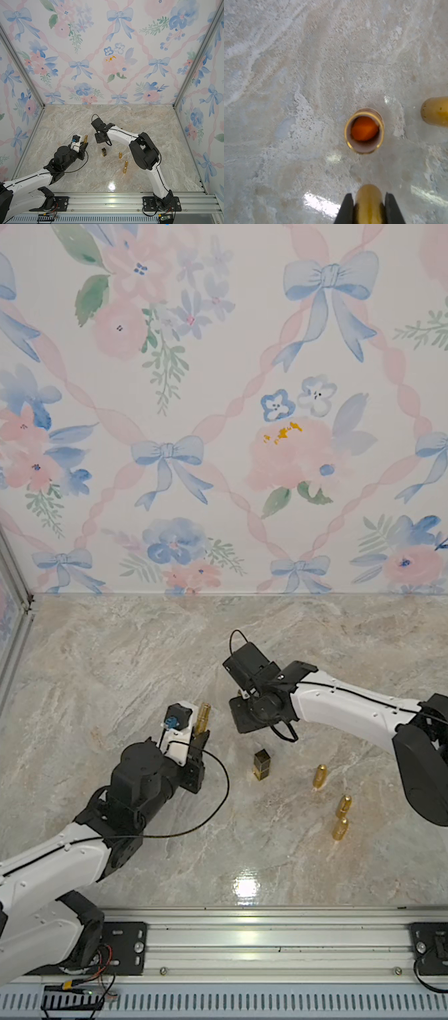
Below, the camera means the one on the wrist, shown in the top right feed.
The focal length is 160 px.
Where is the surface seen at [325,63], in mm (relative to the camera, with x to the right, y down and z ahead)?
(-6, -35, 130)

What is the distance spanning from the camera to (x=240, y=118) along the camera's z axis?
148mm

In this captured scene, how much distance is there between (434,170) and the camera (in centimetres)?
11.1

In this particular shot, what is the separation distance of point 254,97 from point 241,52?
0.113ft

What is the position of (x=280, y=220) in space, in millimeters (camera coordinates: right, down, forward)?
(-41, 79, 142)

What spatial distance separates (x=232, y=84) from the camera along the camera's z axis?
14.8 centimetres

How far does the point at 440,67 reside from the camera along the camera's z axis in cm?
10.8

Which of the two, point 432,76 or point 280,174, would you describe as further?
point 280,174

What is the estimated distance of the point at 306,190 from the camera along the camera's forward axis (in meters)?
0.136

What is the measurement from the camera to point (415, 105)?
0.372 ft

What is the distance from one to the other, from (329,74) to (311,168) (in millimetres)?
69

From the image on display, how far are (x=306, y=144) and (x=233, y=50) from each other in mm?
89

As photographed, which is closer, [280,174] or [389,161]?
[389,161]

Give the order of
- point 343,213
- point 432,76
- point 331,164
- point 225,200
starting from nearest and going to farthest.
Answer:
point 343,213
point 432,76
point 331,164
point 225,200

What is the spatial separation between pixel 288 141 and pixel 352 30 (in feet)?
0.309

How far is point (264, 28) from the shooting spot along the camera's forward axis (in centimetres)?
14.1

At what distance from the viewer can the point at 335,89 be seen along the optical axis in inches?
5.05

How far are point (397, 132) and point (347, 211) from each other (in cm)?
6.3

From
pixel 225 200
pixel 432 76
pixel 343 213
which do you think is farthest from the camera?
pixel 225 200

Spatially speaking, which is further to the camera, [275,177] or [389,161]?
[275,177]

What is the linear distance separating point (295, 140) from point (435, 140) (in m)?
0.107

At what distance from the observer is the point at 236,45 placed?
0.147 meters

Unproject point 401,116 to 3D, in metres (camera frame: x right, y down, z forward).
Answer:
(0.050, 0.003, 0.116)
